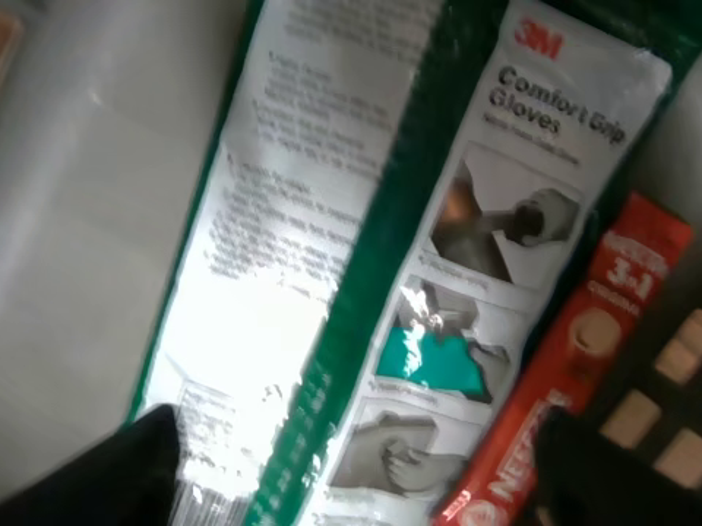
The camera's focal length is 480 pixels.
Q1. what is distance between the red sachet near x=571, y=367 and the glove packet near x=468, y=278
[1] 0.080 m
[2] 0.037 m
[3] 0.055 m
[4] 0.118 m
A1. 3

Q2. Give the depth of the glove packet near x=468, y=278 relative to the camera.
[1] 0.168 m
[2] 0.359 m
A2. 1

Q3. Depth to the red sachet near x=571, y=367, please.
[1] 0.100 m
[2] 0.178 m
A3. 2

Q4. The point at x=37, y=357 closer than 0.3 m to the lens?
[1] Yes
[2] No
A4. 1

Q5. Say the depth of the point at x=217, y=357.
[1] 0.089 m
[2] 0.172 m
[3] 0.332 m
A5. 2

Q6. What distance is the point at x=395, y=389 from the camera at?
[1] 0.176 m
[2] 0.082 m
A6. 1

Q7. need distance the point at x=288, y=440 to the point at x=407, y=427
[1] 0.069 m
[2] 0.045 m
A7. 2

Q8. For this image, determine the depth of the point at x=288, y=440.
[1] 0.619 m
[2] 0.179 m
[3] 0.096 m
[4] 0.333 m
A8. 2

